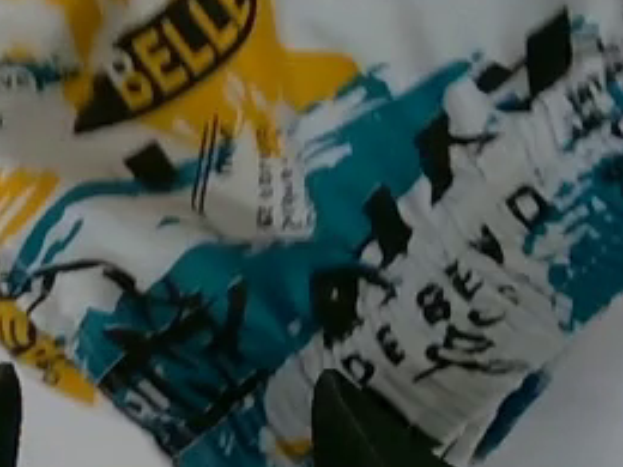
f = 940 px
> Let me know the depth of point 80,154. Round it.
0.18 m.
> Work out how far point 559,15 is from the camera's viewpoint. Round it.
0.15 m.
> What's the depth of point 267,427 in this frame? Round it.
0.16 m.
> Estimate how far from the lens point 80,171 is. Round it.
0.18 m.
